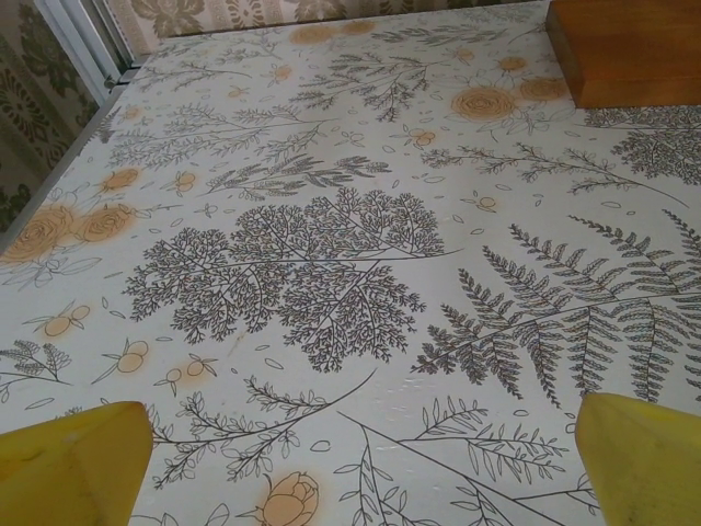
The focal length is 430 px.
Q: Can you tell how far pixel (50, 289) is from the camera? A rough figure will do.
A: 22 centimetres
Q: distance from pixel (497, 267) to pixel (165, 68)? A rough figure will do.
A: 33 centimetres
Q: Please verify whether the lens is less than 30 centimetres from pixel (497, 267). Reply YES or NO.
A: YES
